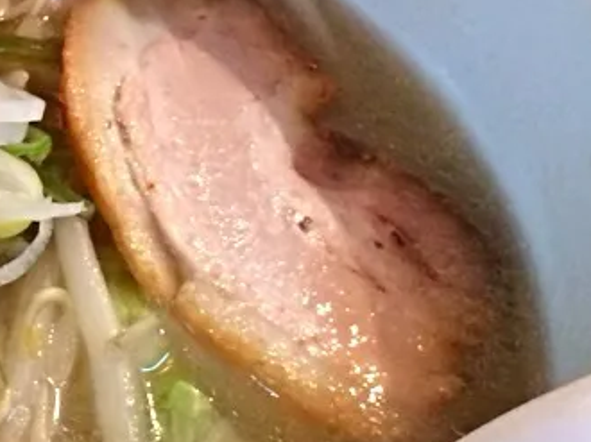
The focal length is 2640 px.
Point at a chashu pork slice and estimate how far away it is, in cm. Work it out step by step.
Pixel: (271, 215)
Endpoints: (81, 4), (439, 437)
Size in pixels = sqrt((439 - 81)**2 + (437 - 4)**2) = 562 px
Actual size ~ 8.3 cm
Depth = focal length * actual size / size in pixels = 2640 * 8.3 / 562 = 39.0 cm
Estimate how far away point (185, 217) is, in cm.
38.6
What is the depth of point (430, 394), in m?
0.37
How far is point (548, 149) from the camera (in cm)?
38.3
